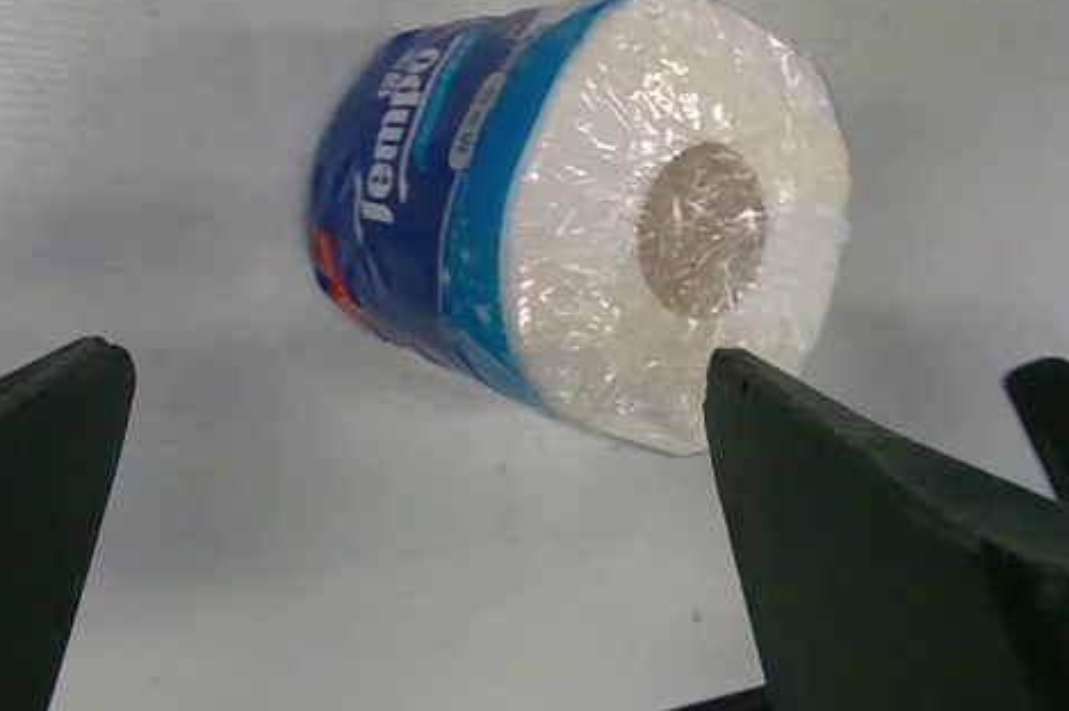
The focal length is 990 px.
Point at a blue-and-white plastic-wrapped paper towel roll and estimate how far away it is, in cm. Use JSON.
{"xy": [582, 176], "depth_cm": 20.8}
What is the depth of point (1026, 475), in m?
0.51
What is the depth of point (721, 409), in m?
0.14
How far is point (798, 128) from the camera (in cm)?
23.6
